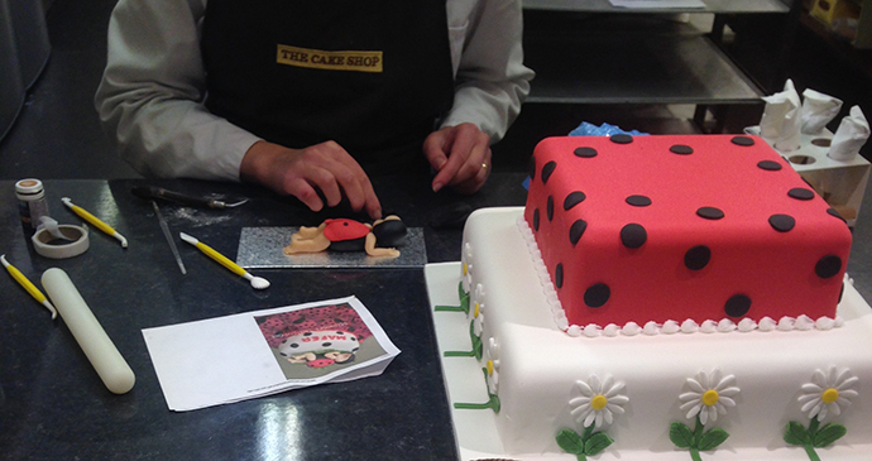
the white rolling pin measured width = 0.03 m
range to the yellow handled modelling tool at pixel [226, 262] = 1.46 m
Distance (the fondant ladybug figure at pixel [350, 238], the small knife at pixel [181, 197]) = 0.24 m
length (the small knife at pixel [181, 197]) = 0.15 m
